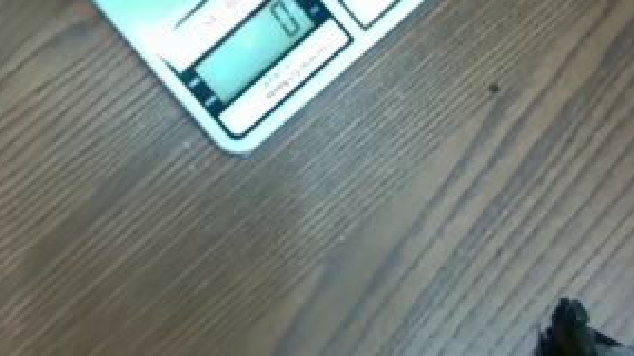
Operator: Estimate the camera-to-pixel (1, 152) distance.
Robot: 314 mm
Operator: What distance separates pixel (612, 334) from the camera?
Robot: 345 mm
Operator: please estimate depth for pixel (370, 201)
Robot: 333 mm
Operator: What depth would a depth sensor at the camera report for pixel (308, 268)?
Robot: 330 mm
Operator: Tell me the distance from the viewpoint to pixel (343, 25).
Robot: 315 mm
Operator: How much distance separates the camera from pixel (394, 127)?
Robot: 333 mm
